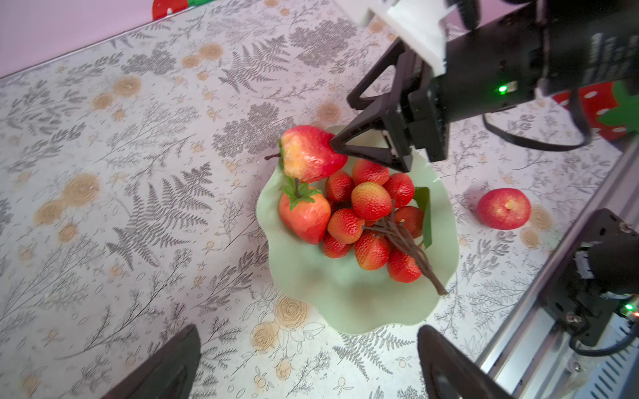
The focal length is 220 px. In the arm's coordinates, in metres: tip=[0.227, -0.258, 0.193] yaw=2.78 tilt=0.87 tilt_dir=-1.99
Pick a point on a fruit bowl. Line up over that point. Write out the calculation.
Fruit bowl: pixel (345, 297)
Going straight down, the gripper lands at: (298, 319)
Gap right in the image ≈ 0.050 m
Gap up in the image ≈ 0.021 m
Image right, in the arm's axes = (cos(yaw), sin(yaw)) = (cos(2.78), sin(2.78)) = (-0.935, 0.354)
Image up, in the arm's axes = (-sin(yaw), cos(yaw)) = (-0.354, -0.935)
Move = gap right × image right + gap up × image up = 0.050 × (-0.935, 0.354) + 0.021 × (-0.354, -0.935) = (-0.054, -0.002) m
Target = tip + move = (0.227, -0.258) + (-0.054, -0.002) = (0.173, -0.260) m
Distance to move = √((-0.054)² + (-0.002)²) = 0.054 m
Lined up to begin with (within 0.02 m)? 0.054 ≥ 0.02, so no
